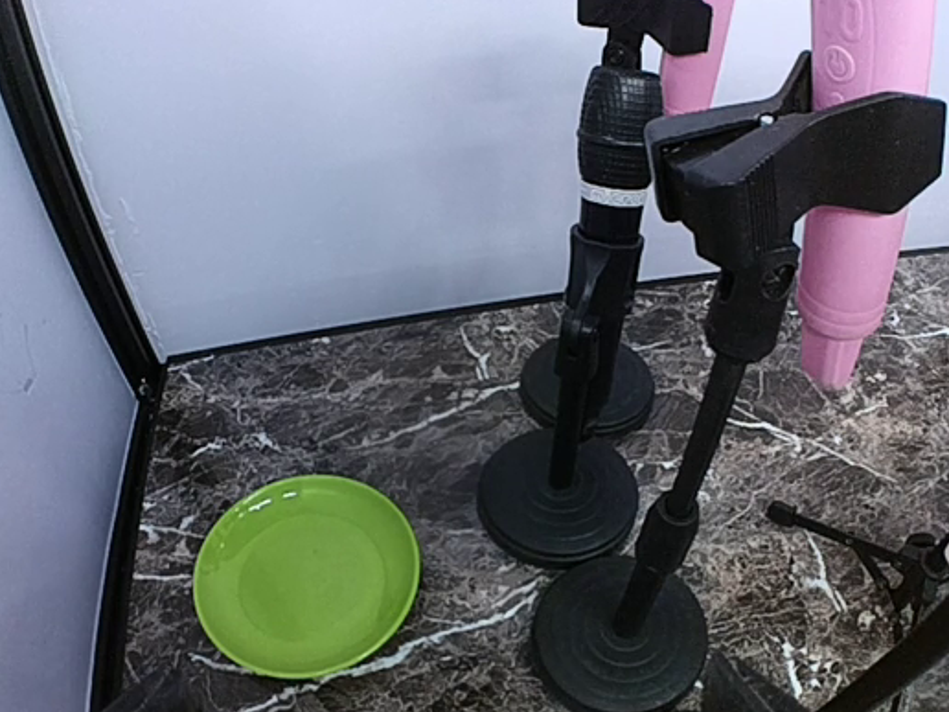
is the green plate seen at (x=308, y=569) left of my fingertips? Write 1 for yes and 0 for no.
1
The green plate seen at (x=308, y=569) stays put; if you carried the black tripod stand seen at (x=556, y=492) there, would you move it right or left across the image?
Left.
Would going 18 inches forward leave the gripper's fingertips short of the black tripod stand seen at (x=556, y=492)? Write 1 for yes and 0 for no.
0
